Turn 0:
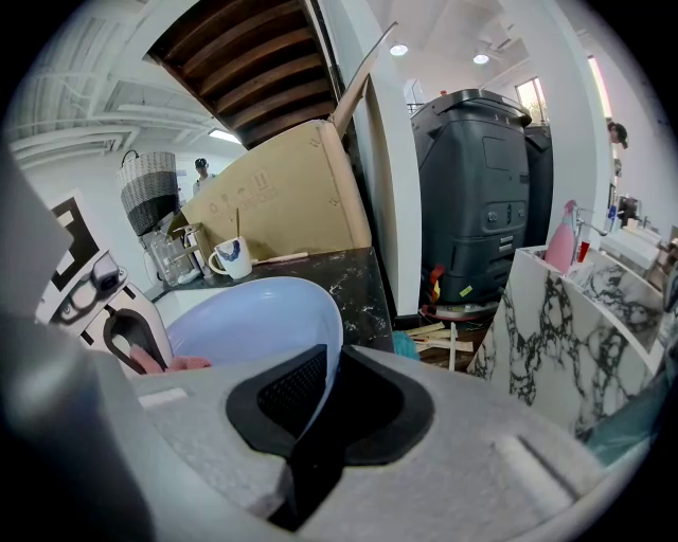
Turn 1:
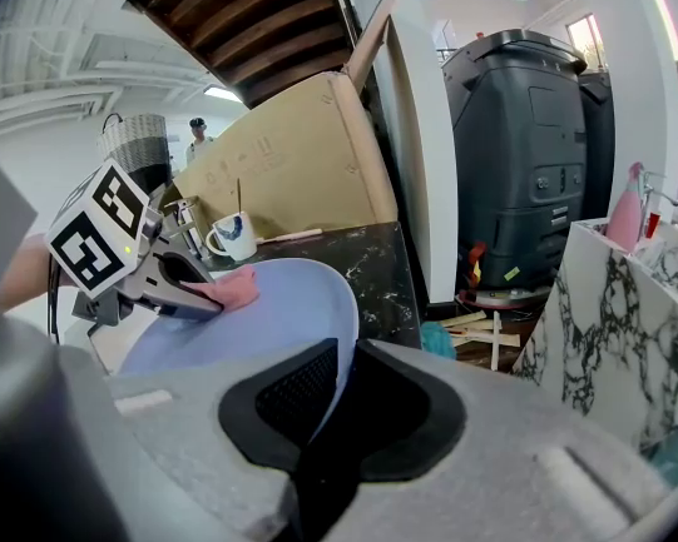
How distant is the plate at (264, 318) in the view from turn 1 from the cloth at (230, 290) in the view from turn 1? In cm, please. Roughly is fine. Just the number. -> 6
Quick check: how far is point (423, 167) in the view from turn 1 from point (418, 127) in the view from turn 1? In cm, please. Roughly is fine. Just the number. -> 12
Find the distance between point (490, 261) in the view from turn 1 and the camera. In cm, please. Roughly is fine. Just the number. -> 59
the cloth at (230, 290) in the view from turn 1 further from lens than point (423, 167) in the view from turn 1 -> no
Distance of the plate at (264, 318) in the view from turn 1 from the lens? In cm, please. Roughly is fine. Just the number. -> 19
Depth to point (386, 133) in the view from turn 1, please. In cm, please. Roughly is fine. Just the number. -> 161
